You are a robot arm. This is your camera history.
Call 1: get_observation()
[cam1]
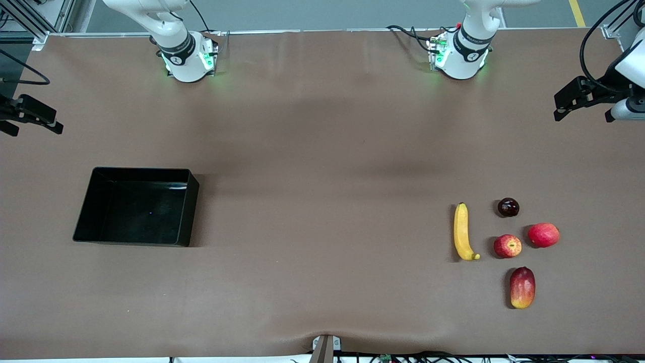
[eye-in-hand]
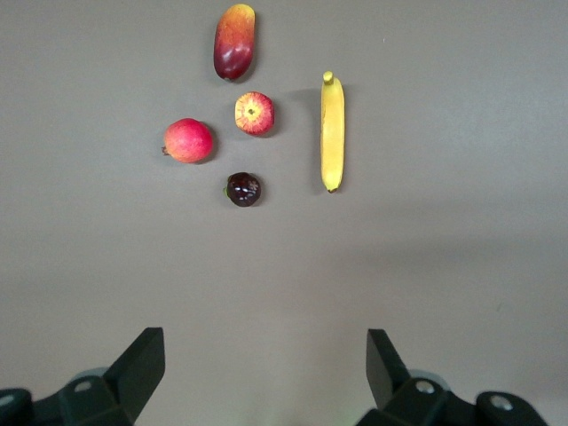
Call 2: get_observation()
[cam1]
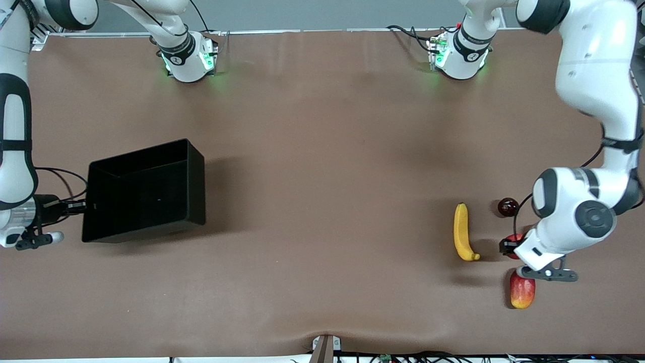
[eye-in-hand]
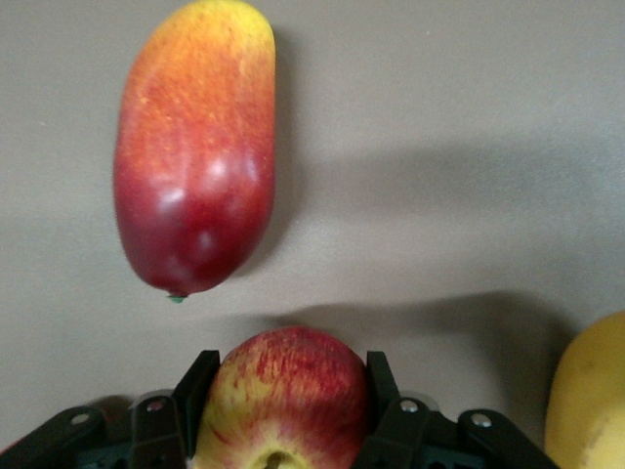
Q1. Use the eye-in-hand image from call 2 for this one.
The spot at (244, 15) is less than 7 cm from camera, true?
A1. No.

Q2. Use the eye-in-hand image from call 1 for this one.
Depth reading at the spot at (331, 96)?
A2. 54.9 cm.

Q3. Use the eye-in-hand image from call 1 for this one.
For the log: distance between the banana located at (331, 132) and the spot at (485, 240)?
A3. 34.3 cm.

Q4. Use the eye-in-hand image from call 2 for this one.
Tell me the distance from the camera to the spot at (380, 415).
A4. 12.5 cm.

